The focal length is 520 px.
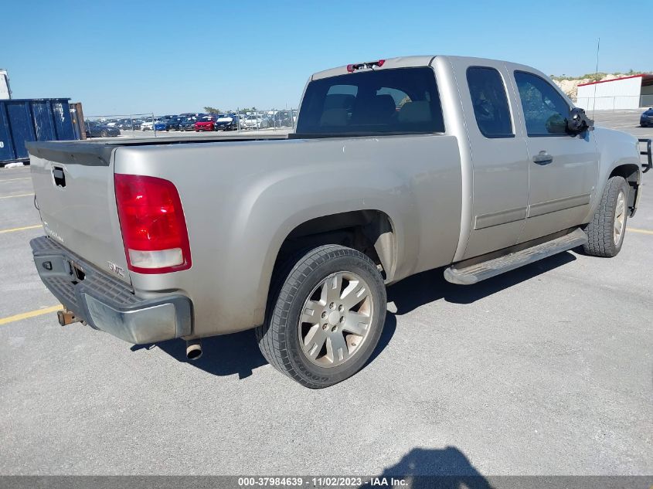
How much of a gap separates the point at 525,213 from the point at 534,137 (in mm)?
623

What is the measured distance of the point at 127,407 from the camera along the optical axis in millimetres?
2969

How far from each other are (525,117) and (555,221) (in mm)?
970

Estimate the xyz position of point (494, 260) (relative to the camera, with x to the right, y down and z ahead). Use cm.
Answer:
(134, 13, 418)

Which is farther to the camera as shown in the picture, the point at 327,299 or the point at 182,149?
the point at 327,299

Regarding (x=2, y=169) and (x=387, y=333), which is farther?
(x=2, y=169)

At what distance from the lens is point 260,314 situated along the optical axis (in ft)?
9.14

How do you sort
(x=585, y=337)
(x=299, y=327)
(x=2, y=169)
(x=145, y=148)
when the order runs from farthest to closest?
1. (x=2, y=169)
2. (x=585, y=337)
3. (x=299, y=327)
4. (x=145, y=148)

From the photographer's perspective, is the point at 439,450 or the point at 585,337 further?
the point at 585,337

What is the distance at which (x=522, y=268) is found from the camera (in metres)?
5.34

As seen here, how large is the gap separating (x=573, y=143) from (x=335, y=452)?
3.47 meters

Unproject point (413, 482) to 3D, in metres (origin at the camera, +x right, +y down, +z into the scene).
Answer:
(0.39, 1.07, 2.35)

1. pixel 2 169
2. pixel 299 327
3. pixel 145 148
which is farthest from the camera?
pixel 2 169

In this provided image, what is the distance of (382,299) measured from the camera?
10.8 ft

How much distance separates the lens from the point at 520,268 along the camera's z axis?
536 centimetres

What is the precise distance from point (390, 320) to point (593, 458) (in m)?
1.85

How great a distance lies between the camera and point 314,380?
306 cm

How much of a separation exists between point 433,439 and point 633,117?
4718cm

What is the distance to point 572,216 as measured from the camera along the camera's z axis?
476 centimetres

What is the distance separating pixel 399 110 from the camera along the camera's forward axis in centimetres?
411

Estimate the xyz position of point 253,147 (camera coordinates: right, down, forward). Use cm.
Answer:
(-36, -48, 259)

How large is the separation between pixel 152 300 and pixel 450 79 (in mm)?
2561

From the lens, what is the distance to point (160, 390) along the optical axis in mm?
3145
